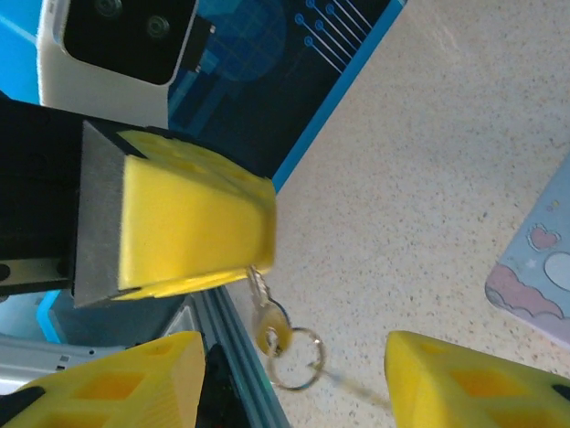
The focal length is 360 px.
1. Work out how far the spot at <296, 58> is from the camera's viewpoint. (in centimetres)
roughly 70.5cm
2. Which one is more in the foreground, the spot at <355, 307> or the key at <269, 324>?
the key at <269, 324>
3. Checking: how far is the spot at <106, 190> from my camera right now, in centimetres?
roughly 9.6cm
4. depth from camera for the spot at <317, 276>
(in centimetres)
roughly 47.5cm
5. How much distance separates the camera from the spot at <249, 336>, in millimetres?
roughly 524mm
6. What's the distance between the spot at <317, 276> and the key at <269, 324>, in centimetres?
roughly 39.4cm
